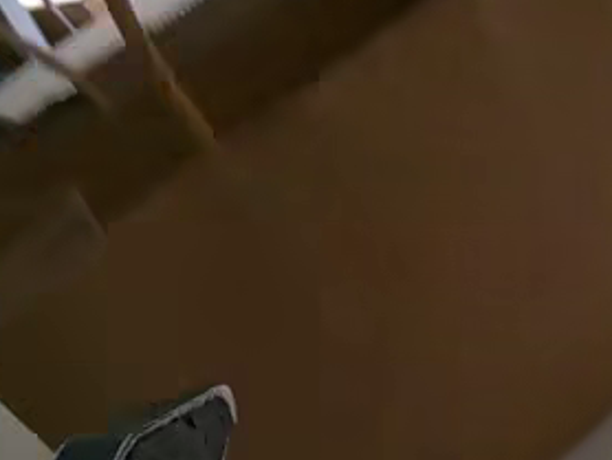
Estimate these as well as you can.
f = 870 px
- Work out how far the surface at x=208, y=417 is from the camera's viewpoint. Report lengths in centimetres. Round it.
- 10 centimetres.
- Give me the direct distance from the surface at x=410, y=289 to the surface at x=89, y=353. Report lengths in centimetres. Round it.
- 8 centimetres.
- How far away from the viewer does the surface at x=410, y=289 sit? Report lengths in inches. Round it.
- 9 inches.
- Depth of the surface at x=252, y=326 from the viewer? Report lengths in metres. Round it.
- 0.21 metres.
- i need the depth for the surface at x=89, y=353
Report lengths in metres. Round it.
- 0.20 metres.
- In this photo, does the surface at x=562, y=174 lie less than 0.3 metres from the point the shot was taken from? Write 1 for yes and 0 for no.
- 1
